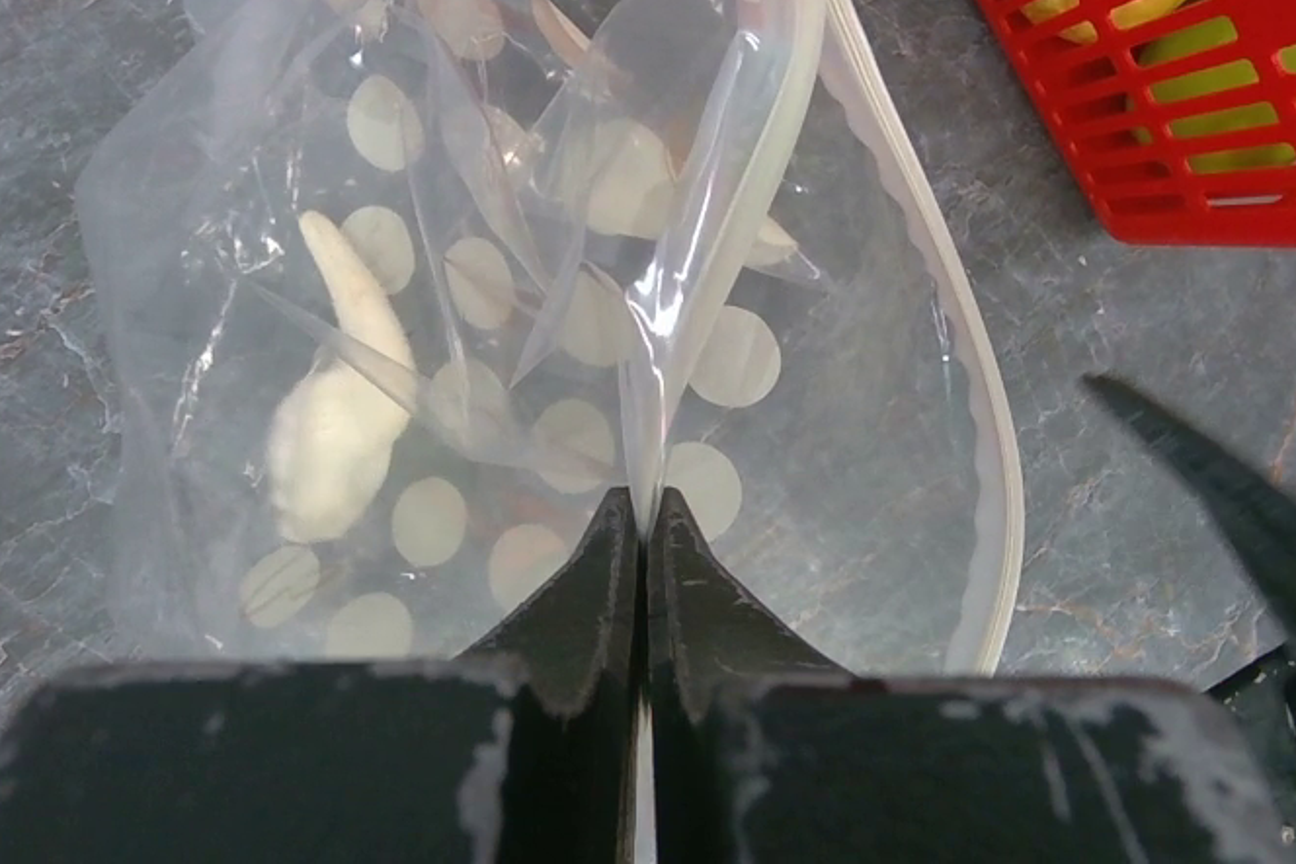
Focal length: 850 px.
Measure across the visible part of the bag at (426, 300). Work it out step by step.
Actual size ≈ 32.9 cm
Edges: (100, 300), (971, 300)
Size in the image = 971 − 100 = 871 px
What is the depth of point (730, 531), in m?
0.34
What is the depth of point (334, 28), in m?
0.29
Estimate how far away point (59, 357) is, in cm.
28.0
